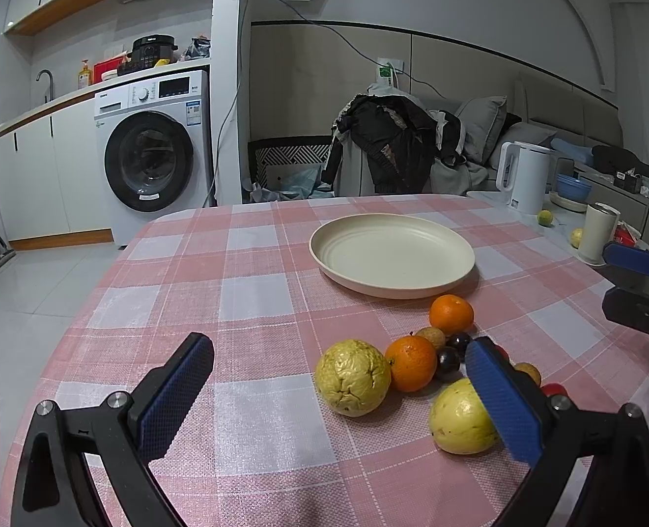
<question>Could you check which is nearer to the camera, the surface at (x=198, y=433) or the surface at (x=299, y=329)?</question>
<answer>The surface at (x=198, y=433)</answer>
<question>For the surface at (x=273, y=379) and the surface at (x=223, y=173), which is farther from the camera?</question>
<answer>The surface at (x=223, y=173)</answer>
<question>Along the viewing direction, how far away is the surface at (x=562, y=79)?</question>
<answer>Approximately 168.9 cm</answer>
